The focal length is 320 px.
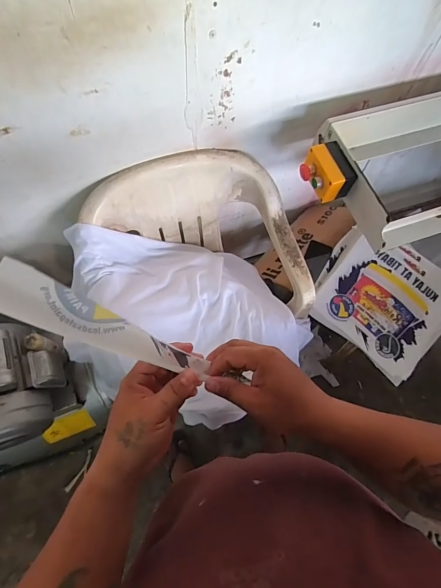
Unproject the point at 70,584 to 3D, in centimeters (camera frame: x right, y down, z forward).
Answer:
(-11.9, 23.1, 25.6)

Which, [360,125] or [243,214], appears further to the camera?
[243,214]

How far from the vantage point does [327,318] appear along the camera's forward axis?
946 mm

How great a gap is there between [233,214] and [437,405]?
111.0 centimetres

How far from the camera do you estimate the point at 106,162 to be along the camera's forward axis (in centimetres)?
73.8

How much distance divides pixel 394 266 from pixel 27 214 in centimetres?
104.9

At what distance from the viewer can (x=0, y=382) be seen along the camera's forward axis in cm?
65.3

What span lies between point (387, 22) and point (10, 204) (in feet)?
3.02

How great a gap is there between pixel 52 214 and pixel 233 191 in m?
0.48

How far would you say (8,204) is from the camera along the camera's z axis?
752 millimetres

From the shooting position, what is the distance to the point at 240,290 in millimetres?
889

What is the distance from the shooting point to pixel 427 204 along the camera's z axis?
1487 millimetres

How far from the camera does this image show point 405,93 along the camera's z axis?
2.851 ft

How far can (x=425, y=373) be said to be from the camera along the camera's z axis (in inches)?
51.99

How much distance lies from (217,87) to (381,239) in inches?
18.51

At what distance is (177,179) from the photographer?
823 mm

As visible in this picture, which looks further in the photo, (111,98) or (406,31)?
(406,31)

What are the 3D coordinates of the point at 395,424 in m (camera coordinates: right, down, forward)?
(0.170, 0.127, 0.312)

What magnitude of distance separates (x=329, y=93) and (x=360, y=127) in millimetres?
114

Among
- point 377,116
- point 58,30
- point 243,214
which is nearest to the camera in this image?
point 58,30

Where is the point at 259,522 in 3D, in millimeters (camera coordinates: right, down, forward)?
(32, 191, 268)

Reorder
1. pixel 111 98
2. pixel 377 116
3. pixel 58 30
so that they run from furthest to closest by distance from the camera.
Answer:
pixel 377 116, pixel 111 98, pixel 58 30

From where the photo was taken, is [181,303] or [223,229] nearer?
[181,303]
